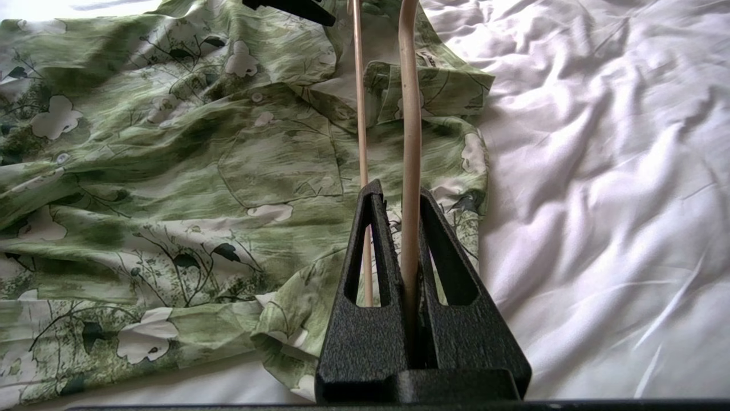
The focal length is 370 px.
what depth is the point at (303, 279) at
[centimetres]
Its depth is about 29.5 cm.

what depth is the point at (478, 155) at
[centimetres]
Its depth is about 33.8 cm.

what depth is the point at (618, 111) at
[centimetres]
Its depth is about 39.6 cm.

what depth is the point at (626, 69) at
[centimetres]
Its depth is about 43.0 cm.

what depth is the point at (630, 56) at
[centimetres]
Its depth is about 44.2 cm.

